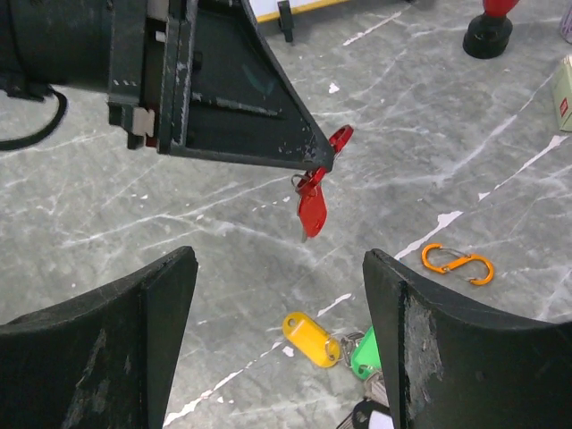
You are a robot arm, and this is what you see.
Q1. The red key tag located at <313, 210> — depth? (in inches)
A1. That's 7.9 in.

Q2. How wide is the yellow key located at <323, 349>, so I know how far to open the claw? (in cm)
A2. About 2.2 cm.

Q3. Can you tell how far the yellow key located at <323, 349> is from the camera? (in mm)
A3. It's about 255 mm away.

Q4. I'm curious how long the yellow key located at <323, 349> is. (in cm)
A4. Estimated 4.8 cm.

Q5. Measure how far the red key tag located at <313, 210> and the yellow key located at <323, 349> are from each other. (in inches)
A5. They're about 4.5 in apart.

